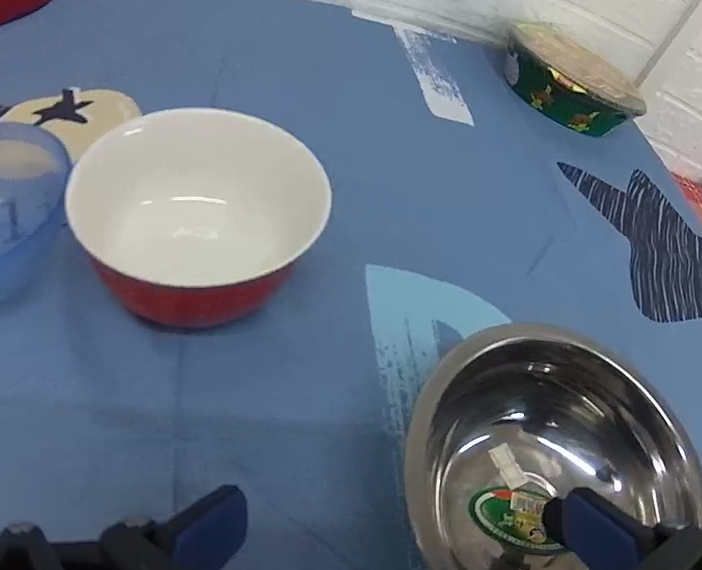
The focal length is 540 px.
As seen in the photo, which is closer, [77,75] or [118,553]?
[118,553]

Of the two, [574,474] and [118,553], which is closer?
[118,553]

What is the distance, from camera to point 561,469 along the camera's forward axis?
0.678ft

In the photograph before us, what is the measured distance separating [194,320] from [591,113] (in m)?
0.422

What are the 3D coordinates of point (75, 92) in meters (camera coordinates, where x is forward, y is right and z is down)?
(0.318, -0.192, -0.137)

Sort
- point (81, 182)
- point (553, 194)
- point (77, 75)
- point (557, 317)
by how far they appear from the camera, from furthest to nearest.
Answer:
point (553, 194), point (77, 75), point (557, 317), point (81, 182)

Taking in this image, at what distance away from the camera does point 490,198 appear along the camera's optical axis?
0.356 metres

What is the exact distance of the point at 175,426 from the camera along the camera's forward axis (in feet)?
0.651

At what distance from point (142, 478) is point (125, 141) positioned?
143 mm

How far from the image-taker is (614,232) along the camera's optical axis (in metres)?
0.381

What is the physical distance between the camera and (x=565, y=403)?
0.212 metres

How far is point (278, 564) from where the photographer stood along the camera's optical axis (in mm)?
173

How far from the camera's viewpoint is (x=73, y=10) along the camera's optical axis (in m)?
0.401

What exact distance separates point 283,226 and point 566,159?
0.304 metres

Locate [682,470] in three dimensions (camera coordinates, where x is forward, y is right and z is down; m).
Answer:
(0.180, 0.136, 0.074)

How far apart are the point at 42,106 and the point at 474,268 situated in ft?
0.989

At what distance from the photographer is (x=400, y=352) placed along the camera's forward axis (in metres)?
0.250

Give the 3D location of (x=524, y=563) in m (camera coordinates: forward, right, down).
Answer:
(0.177, 0.065, 0.105)

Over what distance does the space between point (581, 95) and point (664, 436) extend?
0.355 metres

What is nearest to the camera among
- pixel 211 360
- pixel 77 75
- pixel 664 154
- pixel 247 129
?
pixel 211 360

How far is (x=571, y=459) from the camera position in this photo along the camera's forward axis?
0.209 meters

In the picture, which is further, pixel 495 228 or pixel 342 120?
pixel 342 120

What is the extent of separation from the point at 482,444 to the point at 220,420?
0.354 ft
